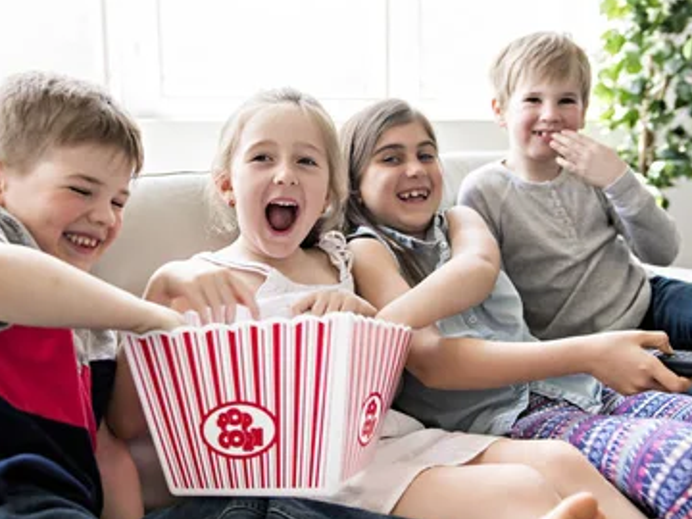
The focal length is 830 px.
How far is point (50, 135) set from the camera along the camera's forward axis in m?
1.00

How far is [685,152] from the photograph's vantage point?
2675mm

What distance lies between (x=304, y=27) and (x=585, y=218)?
1255 millimetres

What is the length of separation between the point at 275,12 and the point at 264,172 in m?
1.39

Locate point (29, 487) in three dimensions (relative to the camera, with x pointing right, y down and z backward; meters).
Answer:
(-0.33, 0.24, -0.87)

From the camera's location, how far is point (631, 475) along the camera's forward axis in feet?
3.57

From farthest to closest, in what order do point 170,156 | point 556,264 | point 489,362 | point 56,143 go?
1. point 170,156
2. point 556,264
3. point 489,362
4. point 56,143

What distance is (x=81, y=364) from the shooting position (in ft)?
3.50

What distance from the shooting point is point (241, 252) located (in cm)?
128

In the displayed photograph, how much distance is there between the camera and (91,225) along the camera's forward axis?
1028 mm

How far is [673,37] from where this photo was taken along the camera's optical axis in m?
2.73

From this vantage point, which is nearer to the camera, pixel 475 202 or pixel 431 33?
pixel 475 202

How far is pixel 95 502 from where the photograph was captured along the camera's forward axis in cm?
99

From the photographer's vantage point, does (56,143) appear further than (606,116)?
No

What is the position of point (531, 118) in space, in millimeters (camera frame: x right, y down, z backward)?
(360, -274, -1600)

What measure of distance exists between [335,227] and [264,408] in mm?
552

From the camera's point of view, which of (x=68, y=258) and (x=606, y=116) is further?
(x=606, y=116)

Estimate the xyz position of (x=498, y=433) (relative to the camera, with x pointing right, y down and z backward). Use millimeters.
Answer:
(230, 261, -1253)

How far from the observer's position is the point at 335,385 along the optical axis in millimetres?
858

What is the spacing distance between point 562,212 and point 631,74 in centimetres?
123

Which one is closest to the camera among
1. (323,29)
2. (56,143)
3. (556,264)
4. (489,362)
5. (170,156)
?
(56,143)

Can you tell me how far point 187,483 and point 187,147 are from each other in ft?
3.77

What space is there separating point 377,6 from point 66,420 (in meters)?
2.09
